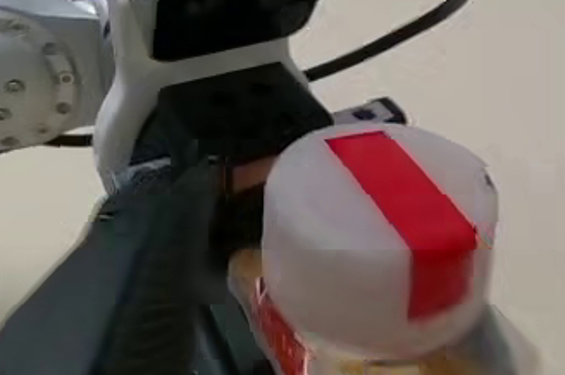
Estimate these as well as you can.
To fit around the white cap near 379,210, the fingers should spread 1.3in.
The vector from the white cap near 379,210 to the red stripe label near 433,227 has a length of 0.3in.
Looking through the camera, the white cap near 379,210 is about 3.9in away.
